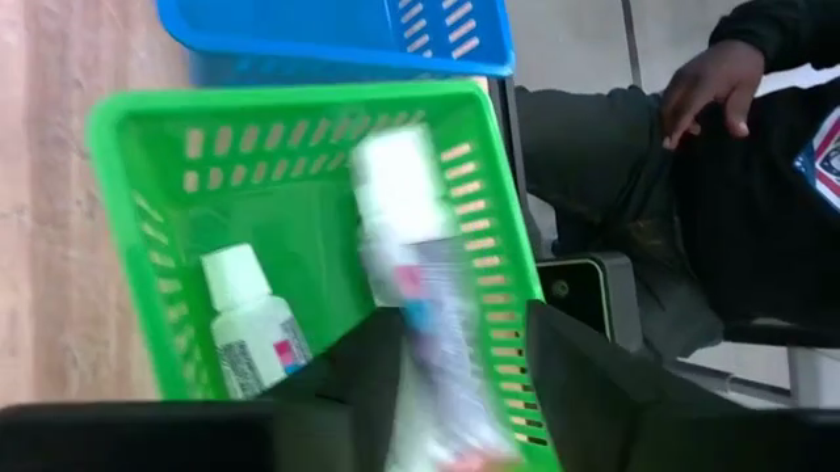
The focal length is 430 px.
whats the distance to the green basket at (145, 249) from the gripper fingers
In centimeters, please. 7.3 centimetres
